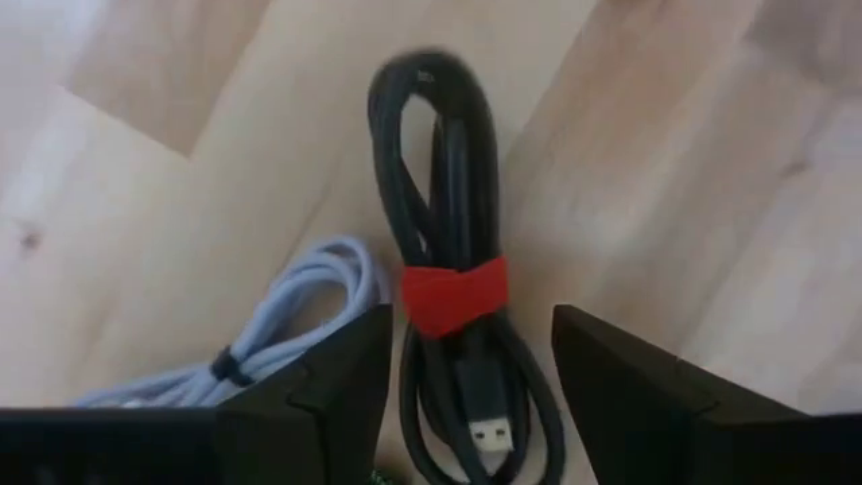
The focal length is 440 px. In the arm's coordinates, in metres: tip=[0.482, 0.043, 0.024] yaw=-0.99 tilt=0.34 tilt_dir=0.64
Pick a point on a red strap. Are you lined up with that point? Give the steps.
Red strap: pixel (455, 297)
Going straight down, the gripper lands at: (472, 314)
Gap right in the picture ≈ -0.005 m
Gap up in the picture ≈ 0.006 m
Picture right, in the arm's axes = (cos(yaw), sin(yaw)) = (cos(-0.99), sin(-0.99)) = (0.549, -0.836)
Picture up, in the arm's axes = (-sin(yaw), cos(yaw)) = (0.836, 0.549)
Move = gap right × picture right + gap up × picture up = -0.005 × (0.549, -0.836) + 0.006 × (0.836, 0.549) = (0.002, 0.007) m
Target = tip + move = (0.482, 0.043) + (0.002, 0.007) = (0.484, 0.050) m
Length of the move = √(0.002² + 0.007²) = 0.007 m
Lined up (within 0.02 m)? 0.007 < 0.02, so yes
